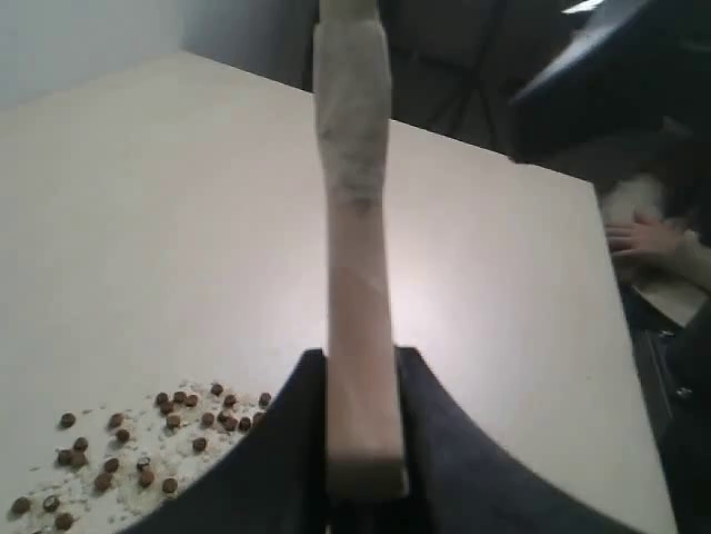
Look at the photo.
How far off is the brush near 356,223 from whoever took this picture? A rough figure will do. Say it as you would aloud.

Ten centimetres.

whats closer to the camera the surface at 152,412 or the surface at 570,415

The surface at 152,412.

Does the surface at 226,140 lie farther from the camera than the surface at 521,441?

Yes.

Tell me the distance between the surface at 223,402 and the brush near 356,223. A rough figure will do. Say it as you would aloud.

Twenty-eight centimetres.

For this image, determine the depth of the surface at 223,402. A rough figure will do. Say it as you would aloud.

Thirty-five centimetres.

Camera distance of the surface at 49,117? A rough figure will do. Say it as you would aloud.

Sixty centimetres.

